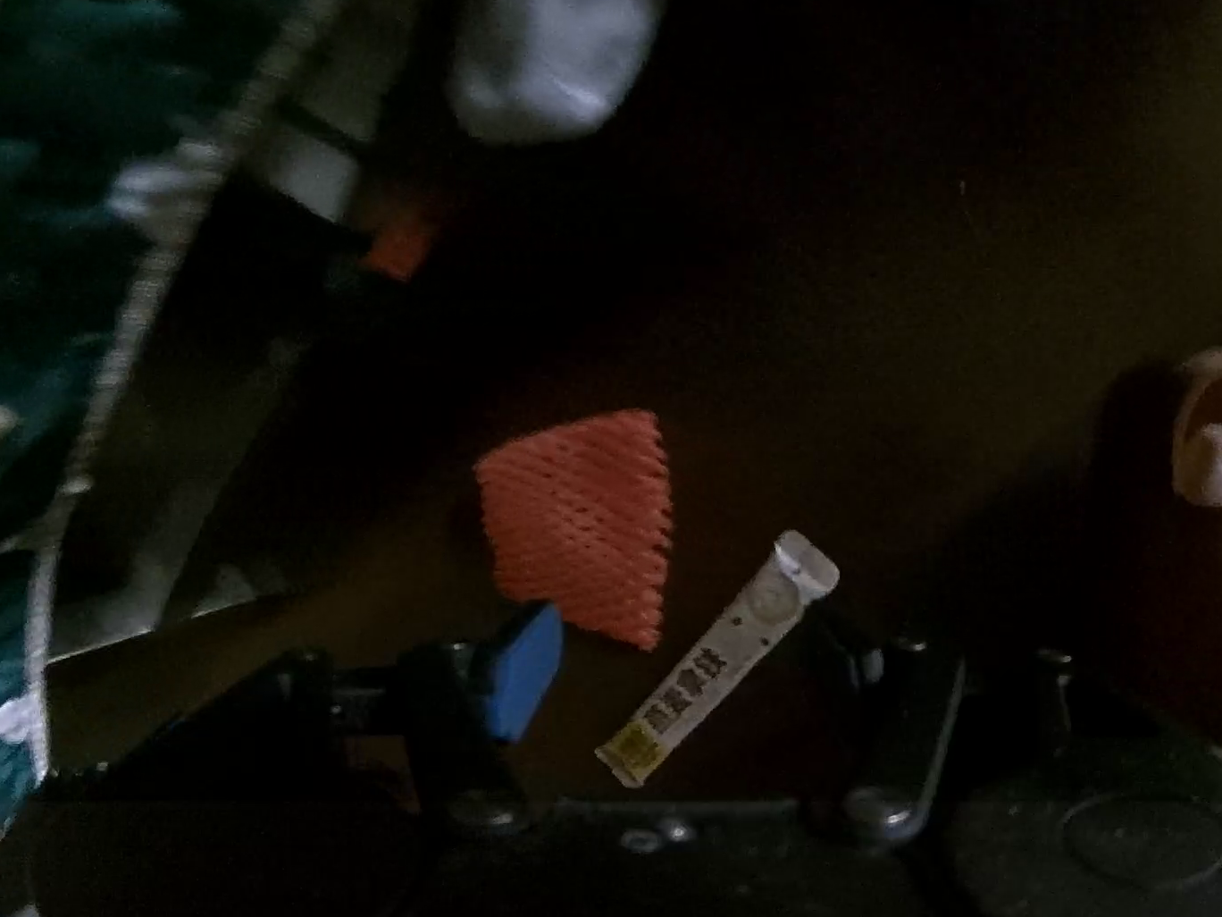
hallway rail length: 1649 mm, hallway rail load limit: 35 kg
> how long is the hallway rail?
1649 mm
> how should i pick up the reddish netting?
pinch it gently, since it looks soft and could squash or tear.
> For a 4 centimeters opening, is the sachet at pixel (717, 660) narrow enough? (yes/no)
Yes
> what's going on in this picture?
it's a dim view over a dark surface with a reddish foam net and a slim white packet lying near a black gripper, plus some blurry objects around the edges.
